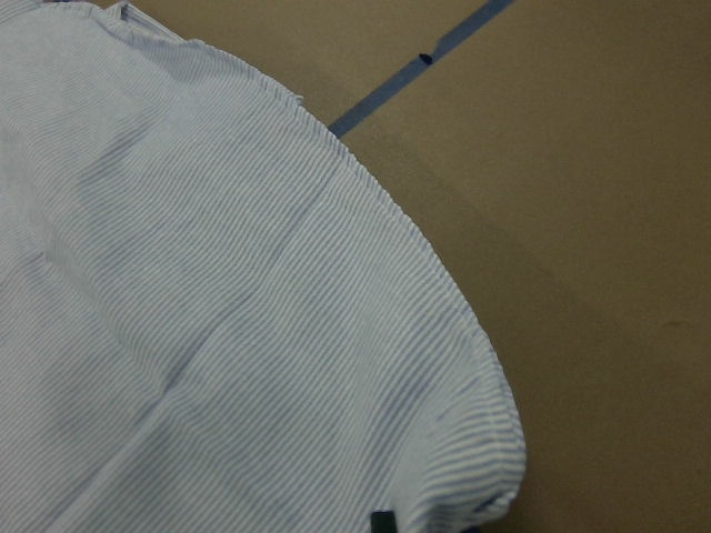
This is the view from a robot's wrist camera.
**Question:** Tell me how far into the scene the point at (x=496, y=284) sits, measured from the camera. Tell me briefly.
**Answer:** Its depth is about 20.7 cm.

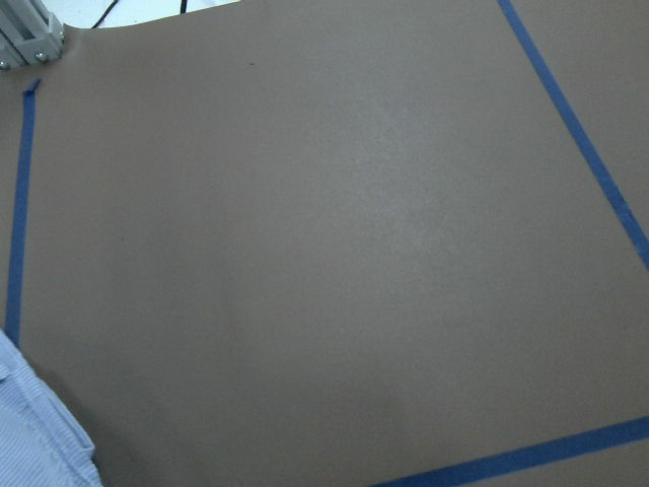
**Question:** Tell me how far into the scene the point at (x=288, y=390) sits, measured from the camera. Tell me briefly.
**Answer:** Its depth is about 26.8 cm.

